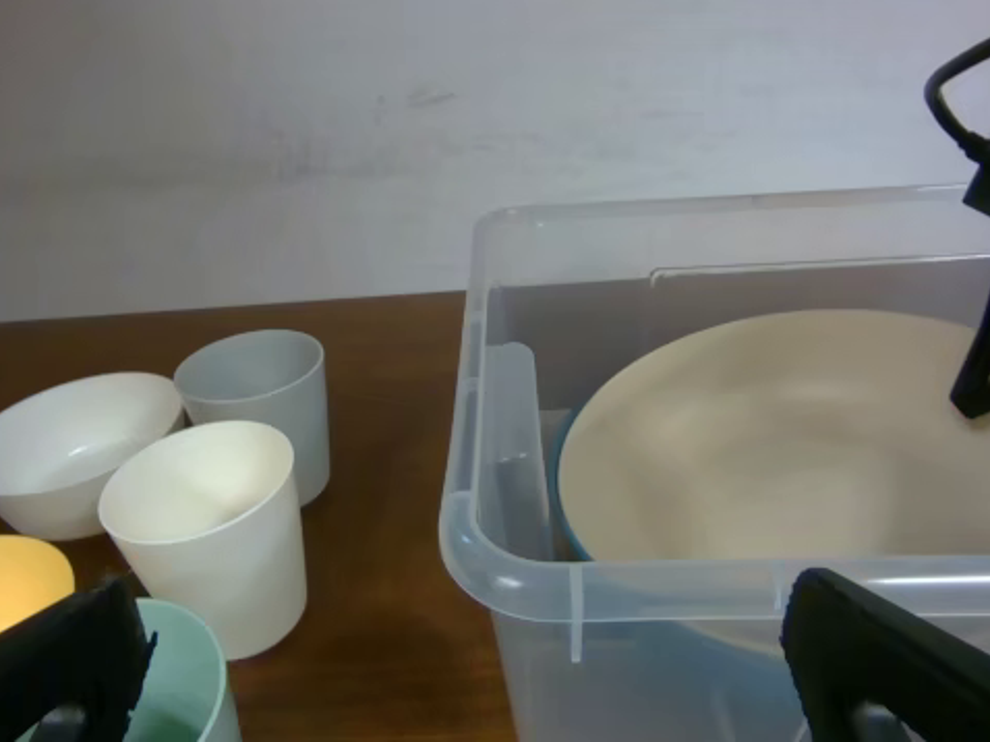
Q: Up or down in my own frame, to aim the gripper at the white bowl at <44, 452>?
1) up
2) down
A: 2) down
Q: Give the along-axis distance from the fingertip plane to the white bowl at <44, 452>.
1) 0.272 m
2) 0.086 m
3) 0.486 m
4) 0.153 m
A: 1) 0.272 m
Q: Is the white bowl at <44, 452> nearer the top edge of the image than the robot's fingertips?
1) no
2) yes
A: 2) yes
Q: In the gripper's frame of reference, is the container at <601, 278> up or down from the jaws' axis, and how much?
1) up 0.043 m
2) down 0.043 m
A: 2) down 0.043 m
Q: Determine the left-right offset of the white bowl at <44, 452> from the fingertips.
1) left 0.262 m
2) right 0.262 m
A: 1) left 0.262 m
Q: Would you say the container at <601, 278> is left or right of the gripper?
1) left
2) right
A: 2) right
